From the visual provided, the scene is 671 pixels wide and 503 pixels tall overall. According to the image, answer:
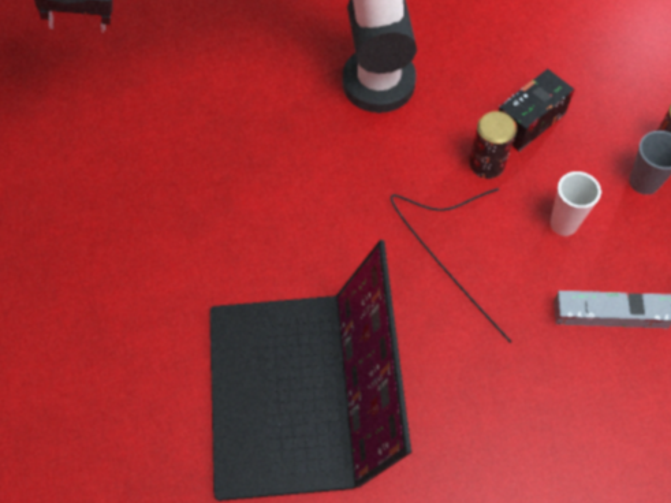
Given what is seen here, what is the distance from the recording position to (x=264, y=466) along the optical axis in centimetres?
132.4

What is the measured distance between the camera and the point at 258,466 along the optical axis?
132.4cm

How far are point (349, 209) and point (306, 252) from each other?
0.11 metres

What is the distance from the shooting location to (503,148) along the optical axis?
148.7 centimetres

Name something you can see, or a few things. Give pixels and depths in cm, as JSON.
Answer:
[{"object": "cup", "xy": [659, 153], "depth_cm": 153.4}, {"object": "box", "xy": [537, 107], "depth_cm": 155.5}]

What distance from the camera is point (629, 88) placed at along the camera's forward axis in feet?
5.47

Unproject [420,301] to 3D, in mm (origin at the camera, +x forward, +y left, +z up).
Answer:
(1464, -144, -85)

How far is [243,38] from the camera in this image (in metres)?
1.74

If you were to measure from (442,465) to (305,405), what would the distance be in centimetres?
23.2

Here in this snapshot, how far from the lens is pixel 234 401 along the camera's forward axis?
137.4cm

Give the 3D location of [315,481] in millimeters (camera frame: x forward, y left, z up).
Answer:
(1313, 31, -351)

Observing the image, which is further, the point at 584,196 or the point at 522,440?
the point at 584,196

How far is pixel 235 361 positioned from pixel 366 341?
0.23 metres

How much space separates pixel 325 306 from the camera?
1.45 metres

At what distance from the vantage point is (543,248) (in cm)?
150.8

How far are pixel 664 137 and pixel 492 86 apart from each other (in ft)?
1.11
